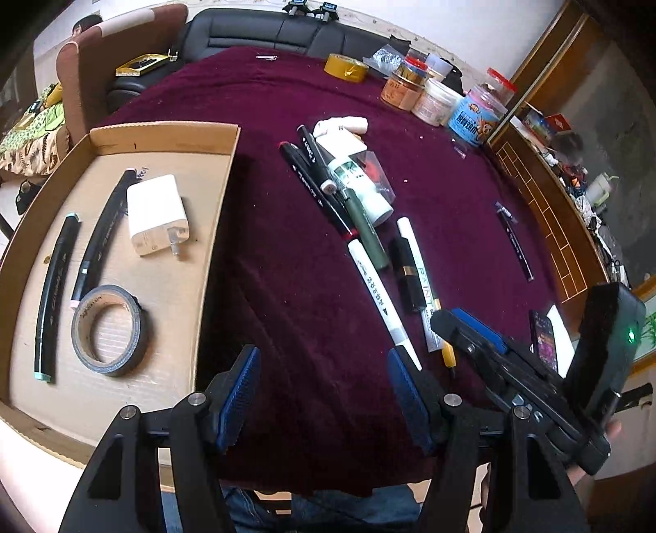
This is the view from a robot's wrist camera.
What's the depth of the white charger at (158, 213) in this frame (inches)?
about 5.9 inches

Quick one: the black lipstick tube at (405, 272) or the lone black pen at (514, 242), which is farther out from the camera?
the lone black pen

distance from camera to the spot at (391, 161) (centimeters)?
about 33.1 centimeters

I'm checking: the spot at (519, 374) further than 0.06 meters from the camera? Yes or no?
yes

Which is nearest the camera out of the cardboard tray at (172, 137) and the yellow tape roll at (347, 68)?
the cardboard tray

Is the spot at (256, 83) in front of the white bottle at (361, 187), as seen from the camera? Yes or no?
no

